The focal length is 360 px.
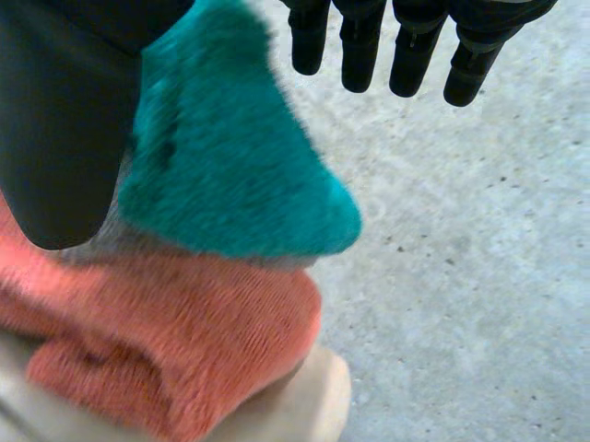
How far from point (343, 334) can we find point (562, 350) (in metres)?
0.312

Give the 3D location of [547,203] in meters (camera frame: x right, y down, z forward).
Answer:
(0.368, -0.022, 0.519)

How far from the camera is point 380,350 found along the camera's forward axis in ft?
1.853

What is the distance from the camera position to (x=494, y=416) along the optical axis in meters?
0.533

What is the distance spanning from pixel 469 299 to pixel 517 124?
10.52 inches

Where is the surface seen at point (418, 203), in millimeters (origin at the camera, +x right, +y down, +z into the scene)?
(193, -21, 554)

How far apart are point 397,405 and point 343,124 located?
0.447 metres

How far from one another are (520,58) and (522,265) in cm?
30.4

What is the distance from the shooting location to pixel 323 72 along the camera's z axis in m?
0.580

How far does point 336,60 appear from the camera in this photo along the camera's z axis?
57.7 cm

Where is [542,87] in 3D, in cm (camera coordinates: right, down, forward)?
(36.3, -18.9, 52.1)

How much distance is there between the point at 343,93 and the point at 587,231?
406 mm

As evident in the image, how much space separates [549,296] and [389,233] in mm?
242

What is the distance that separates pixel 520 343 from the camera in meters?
0.526

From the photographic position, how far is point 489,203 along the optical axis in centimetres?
53.4

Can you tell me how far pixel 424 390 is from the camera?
0.552 m

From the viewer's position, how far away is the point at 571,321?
0.513 meters

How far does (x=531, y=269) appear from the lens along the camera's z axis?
52.3cm
